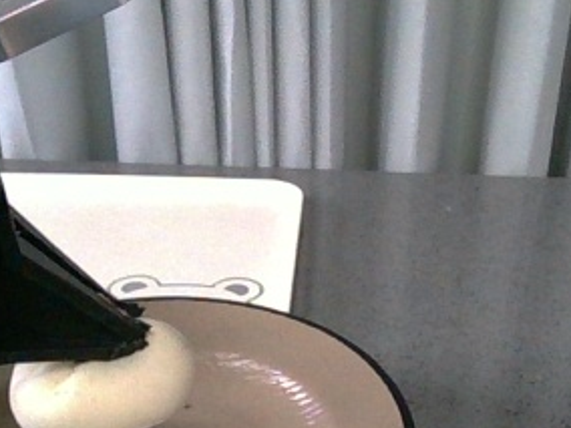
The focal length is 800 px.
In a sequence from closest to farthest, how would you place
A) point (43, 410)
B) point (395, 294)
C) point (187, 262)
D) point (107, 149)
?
1. point (43, 410)
2. point (395, 294)
3. point (187, 262)
4. point (107, 149)

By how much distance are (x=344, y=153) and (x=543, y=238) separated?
0.691 ft

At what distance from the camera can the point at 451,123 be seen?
2.440 feet

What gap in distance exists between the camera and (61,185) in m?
0.669

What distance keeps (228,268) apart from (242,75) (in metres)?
0.218

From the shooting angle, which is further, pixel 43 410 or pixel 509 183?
pixel 509 183

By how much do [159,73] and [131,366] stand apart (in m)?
0.476

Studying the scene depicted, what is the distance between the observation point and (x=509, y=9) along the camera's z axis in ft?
2.267

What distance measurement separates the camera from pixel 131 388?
0.277m

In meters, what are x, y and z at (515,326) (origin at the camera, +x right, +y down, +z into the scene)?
(0.141, 0.069, 0.482)

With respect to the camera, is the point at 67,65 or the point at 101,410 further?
the point at 67,65

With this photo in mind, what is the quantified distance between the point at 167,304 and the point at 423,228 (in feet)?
0.905

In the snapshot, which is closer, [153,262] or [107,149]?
[153,262]

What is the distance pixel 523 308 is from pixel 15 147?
1.592 feet

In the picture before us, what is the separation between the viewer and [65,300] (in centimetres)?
24.8

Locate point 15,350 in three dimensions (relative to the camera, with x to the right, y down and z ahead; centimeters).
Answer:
(-8.5, 4.3, 24.8)

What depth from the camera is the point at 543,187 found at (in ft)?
2.321

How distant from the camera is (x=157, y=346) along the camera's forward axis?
0.286 m

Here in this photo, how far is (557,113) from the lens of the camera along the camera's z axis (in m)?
0.740

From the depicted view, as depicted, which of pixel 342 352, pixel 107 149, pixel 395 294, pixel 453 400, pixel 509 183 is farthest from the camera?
pixel 107 149

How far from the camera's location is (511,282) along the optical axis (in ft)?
1.765

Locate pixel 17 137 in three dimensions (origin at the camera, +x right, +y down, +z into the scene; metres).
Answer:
(-0.243, -0.067, 0.745)

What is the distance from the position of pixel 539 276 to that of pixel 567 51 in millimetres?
262
